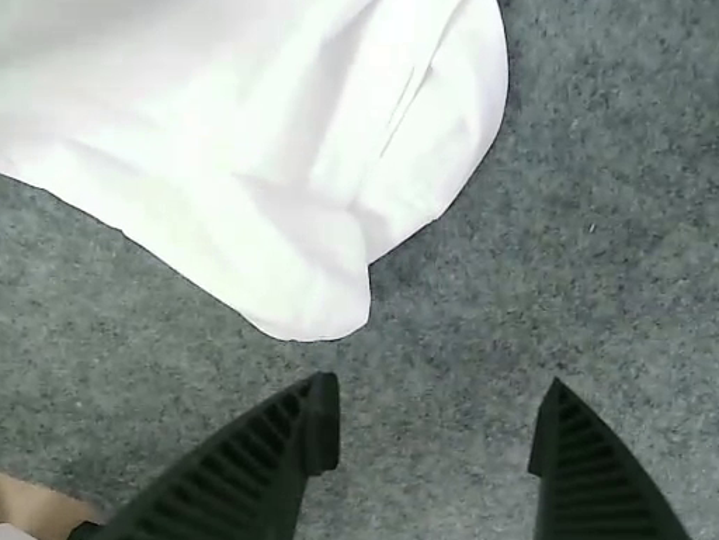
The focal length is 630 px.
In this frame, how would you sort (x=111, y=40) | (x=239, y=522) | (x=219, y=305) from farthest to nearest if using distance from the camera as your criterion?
(x=219, y=305), (x=111, y=40), (x=239, y=522)

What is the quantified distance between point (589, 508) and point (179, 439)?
0.202 metres

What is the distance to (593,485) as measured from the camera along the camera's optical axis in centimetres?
9.3

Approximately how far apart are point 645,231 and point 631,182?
0.069 ft

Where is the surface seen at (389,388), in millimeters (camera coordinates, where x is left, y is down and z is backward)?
(-12, 49, -259)

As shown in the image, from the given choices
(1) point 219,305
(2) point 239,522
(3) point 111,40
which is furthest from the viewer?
(1) point 219,305

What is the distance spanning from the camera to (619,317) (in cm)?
25.7

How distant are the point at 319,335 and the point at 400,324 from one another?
0.033 m

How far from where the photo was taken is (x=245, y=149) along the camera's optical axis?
0.228m

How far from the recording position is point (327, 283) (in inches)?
9.60

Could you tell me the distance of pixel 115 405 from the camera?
25.2cm

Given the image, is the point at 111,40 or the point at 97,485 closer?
the point at 111,40

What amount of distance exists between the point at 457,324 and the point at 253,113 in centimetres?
11.2

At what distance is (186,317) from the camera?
9.60 inches

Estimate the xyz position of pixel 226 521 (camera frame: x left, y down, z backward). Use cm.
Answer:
(1.9, 3.6, -9.1)

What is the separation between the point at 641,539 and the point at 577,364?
18.8cm

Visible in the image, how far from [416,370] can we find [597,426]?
15.2 centimetres

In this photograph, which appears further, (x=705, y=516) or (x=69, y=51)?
(x=705, y=516)

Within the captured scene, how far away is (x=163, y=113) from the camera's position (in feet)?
0.732

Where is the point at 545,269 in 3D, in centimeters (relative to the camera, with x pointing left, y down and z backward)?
(-7.4, 0.0, -24.9)

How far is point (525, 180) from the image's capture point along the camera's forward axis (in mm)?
238

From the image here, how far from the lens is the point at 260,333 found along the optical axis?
9.75 inches

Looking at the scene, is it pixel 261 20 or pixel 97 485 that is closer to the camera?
pixel 261 20
